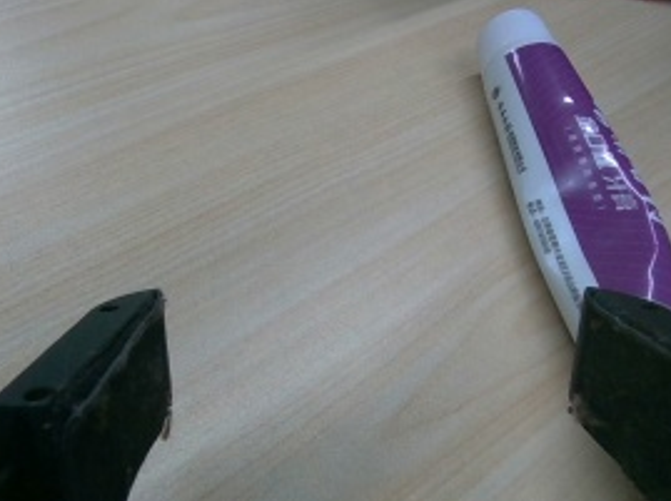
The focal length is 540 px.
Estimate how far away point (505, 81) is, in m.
0.190
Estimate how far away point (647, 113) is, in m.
0.227
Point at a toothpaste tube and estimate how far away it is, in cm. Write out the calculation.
Location: (584, 190)
Endpoints: (520, 203), (628, 157)
Size in pixels = √((628 - 520)² + (203 - 157)²) = 117 px
True size ≈ 3.4 cm
Distance = focal length × true size / size in pixels = 540 × 3.4 / 117 = 15.7 cm
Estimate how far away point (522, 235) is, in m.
0.177
